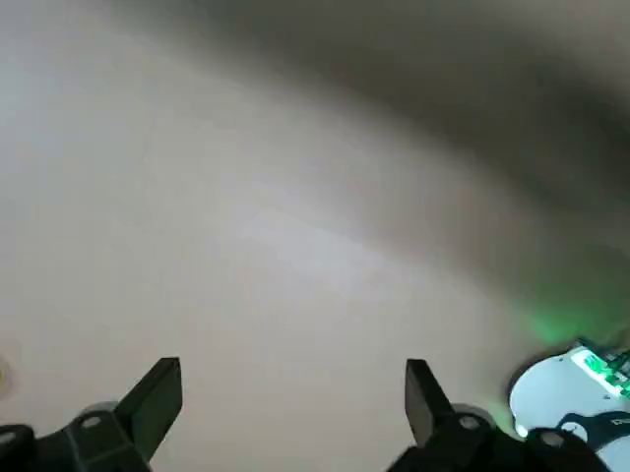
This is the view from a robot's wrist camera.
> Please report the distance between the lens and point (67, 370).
roughly 20.6 inches
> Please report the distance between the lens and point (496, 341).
roughly 23.4 inches
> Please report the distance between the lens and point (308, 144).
roughly 18.0 inches
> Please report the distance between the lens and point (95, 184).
roughly 17.5 inches
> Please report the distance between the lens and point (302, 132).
roughly 17.8 inches
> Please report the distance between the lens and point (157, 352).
roughly 20.9 inches
